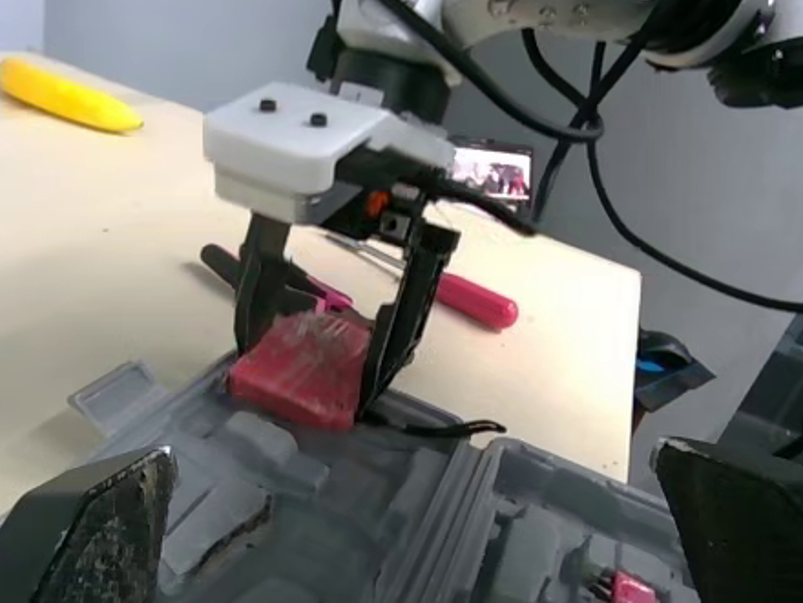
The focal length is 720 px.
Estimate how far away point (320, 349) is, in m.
0.331
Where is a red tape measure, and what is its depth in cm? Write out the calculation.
Position in the image: (300, 364)
Endpoints: (259, 341), (360, 382)
Size in the image = √((360 - 259)² + (382 - 341)²) = 109 px
Real size ≈ 4.9 cm
Distance from the camera = focal length · real size / size in the image = 720 · 4.9 / 109 = 32.4 cm
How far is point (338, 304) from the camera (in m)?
0.430
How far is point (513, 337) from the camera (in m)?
0.491
